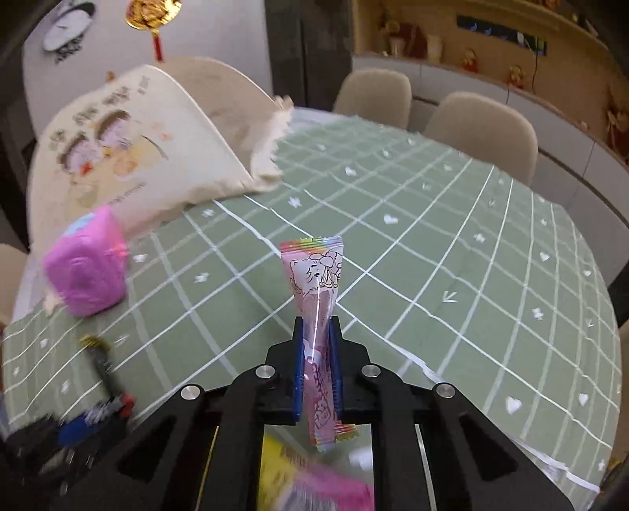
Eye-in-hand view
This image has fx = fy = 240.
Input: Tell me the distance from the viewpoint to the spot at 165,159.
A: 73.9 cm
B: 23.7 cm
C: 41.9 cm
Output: B
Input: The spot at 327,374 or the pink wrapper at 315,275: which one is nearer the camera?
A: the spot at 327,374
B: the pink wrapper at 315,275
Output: A
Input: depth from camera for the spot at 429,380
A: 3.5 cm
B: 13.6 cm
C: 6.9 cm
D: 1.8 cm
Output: B
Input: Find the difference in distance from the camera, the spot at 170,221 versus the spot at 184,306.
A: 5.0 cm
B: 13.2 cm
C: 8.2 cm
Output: C
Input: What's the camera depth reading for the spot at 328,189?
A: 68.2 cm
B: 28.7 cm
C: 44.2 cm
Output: B
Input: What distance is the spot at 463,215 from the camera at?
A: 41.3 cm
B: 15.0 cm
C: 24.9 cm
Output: C
